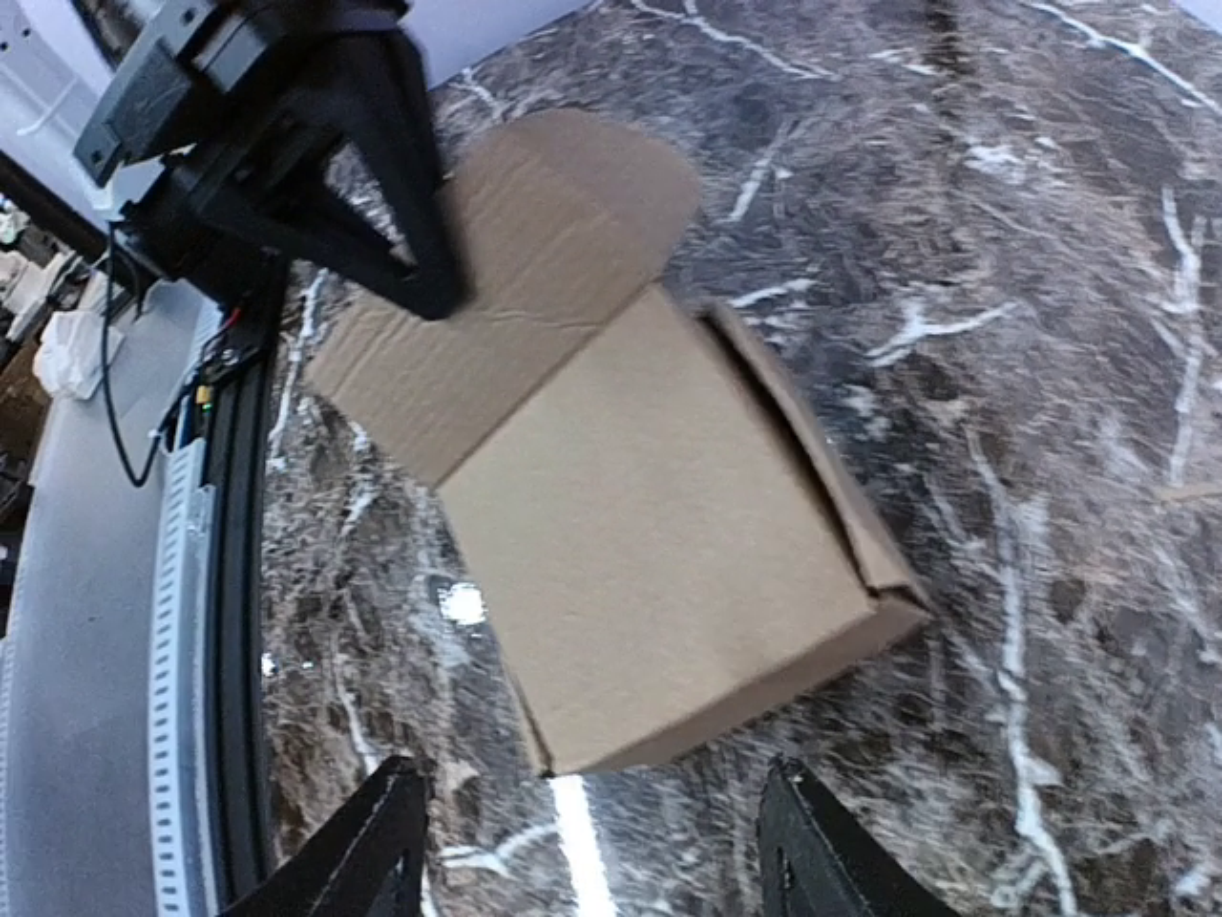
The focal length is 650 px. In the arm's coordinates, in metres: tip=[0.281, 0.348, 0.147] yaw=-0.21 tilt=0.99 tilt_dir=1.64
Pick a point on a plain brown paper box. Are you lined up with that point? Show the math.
Plain brown paper box: at (676, 553)
Spot straight below the gripper: (751, 780)
Error right in the picture ≈ 0.001 m
Error up in the picture ≈ 0.057 m
Picture right, in the arm's axes = (cos(yaw), sin(yaw)) = (cos(-0.21), sin(-0.21)) = (0.978, -0.208)
Picture up, in the arm's axes = (-sin(yaw), cos(yaw)) = (0.208, 0.978)
Move = error right × picture right + error up × picture up = 0.001 × (0.978, -0.208) + 0.057 × (0.208, 0.978) = (0.013, 0.056) m
New position = tip + move = (0.281, 0.348) + (0.013, 0.056) = (0.294, 0.404) m
Distance to move = √(0.013² + 0.056²) = 0.057 m
Lined up (within 0.02 m)? 0.057 ≥ 0.02, so no
